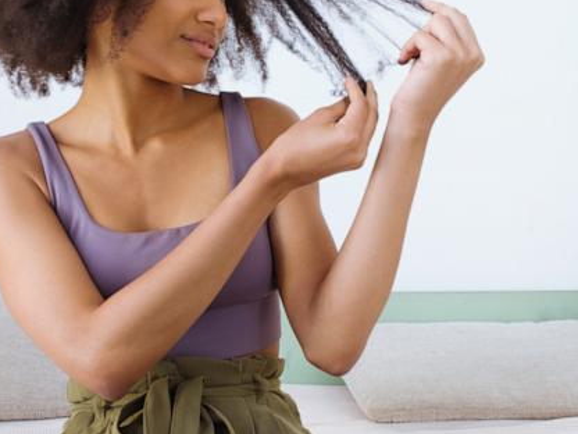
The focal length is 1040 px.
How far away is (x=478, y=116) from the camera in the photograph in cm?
258

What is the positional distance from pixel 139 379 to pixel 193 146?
339mm

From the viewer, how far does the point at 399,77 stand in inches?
101

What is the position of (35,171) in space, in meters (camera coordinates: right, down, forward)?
(-0.32, -0.06, 1.30)

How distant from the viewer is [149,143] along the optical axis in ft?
4.47

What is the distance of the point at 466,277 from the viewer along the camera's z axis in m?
2.59

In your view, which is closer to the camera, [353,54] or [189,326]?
[189,326]

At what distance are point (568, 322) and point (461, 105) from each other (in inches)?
24.1

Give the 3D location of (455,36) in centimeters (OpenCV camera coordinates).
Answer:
(19, -21, 120)

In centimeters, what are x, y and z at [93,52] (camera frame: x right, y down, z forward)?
(-26, -22, 138)

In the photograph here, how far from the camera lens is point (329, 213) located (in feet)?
8.31

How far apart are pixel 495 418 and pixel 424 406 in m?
0.16

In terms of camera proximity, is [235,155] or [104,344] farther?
[235,155]

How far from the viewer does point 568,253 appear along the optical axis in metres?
2.61

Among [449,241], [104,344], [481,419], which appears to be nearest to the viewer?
[104,344]

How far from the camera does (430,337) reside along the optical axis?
2.19m

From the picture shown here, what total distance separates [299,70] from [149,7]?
1354 mm

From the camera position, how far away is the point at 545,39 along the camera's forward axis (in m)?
2.60

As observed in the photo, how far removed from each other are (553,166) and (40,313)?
5.76 feet

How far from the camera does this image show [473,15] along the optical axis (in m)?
2.60

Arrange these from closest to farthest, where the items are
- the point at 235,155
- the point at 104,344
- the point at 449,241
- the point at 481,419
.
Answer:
the point at 104,344 → the point at 235,155 → the point at 481,419 → the point at 449,241

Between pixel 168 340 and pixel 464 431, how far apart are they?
1.01m

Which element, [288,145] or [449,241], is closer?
[288,145]
